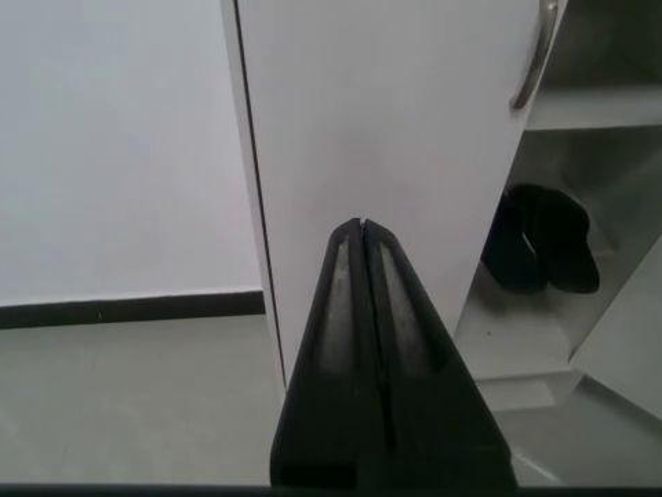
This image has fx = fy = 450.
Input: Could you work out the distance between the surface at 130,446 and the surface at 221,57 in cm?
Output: around 63.6 centimeters
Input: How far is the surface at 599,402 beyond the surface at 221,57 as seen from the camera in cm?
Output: around 24.1 centimeters
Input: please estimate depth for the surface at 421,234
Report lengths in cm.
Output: around 47.3 centimeters
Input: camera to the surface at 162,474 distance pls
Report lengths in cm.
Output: around 72.7 centimeters
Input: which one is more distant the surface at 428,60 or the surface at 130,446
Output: the surface at 130,446
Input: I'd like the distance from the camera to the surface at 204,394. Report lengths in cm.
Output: around 82.2 centimeters
